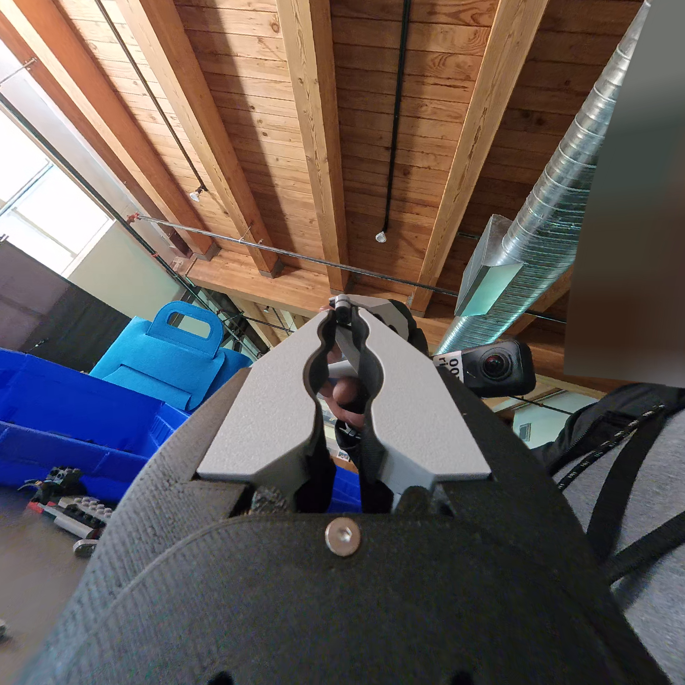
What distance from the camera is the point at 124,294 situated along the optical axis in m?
4.293

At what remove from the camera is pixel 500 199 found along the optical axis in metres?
2.583

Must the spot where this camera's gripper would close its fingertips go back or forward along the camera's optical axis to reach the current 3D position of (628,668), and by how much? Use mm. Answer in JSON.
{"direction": "back", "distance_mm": 112}

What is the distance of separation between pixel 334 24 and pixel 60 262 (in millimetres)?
3936

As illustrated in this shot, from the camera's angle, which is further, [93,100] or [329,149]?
[93,100]

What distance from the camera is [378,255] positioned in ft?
12.394

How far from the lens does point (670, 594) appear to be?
0.393 feet

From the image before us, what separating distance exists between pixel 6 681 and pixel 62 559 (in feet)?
0.320

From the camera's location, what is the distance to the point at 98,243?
3789 millimetres

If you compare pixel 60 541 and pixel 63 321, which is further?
pixel 63 321

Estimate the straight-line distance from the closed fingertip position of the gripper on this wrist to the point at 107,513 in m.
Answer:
0.268

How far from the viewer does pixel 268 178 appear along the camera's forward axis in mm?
3265

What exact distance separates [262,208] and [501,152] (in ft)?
9.017

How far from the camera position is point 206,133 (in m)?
2.701

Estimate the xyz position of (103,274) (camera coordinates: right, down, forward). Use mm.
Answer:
(-3282, -933, 3944)

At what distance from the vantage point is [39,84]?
9.059 ft

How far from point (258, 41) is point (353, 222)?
1.691m

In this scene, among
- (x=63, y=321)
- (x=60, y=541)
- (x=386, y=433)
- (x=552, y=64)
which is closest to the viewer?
(x=386, y=433)

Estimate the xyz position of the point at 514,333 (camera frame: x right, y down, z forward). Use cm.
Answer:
(226.6, -12.0, 379.0)

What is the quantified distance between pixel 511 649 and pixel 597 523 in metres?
0.199

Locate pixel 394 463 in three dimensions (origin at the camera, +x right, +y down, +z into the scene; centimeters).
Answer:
(1.2, 2.9, 6.8)

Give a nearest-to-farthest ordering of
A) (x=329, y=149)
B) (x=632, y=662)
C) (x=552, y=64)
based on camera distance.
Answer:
(x=632, y=662) < (x=552, y=64) < (x=329, y=149)

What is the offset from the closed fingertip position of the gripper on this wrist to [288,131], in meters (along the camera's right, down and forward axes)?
(-0.510, -1.962, 2.541)

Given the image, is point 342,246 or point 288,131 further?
point 342,246

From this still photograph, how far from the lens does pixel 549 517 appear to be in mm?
56

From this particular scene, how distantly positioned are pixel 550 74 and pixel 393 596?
9.017 feet

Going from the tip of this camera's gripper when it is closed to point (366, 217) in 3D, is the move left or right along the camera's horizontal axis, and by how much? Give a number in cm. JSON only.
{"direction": "right", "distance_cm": 27.9}
